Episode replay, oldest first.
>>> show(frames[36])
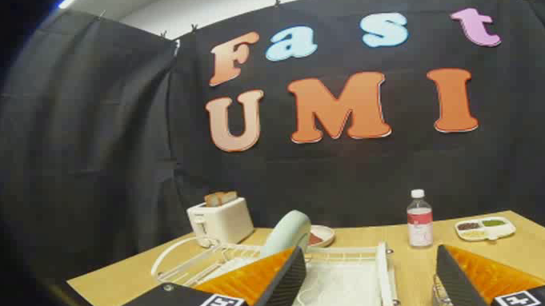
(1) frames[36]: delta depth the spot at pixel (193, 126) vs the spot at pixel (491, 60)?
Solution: About 53.9 cm further away.
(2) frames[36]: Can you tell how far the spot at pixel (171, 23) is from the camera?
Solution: The depth is 150.9 cm.
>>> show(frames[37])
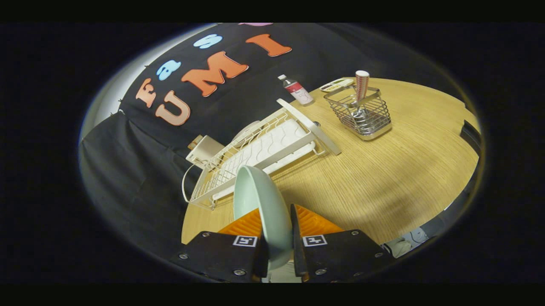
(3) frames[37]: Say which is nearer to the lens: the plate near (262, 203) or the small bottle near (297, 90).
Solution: The plate, by the look of it.
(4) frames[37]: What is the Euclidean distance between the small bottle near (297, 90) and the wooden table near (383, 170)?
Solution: Close to 44.5 cm.
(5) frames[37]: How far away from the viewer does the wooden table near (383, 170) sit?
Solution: I'd say 14.8 cm.
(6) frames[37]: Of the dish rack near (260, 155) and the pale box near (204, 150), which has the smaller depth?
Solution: Pretty sure it's the dish rack.
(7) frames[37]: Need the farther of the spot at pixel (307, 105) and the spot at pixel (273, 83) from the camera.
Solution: It's the spot at pixel (273, 83).
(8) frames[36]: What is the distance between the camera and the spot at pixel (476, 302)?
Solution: I'd say 5.8 cm.
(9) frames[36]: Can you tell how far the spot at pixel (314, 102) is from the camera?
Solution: Maybe 90.3 cm.
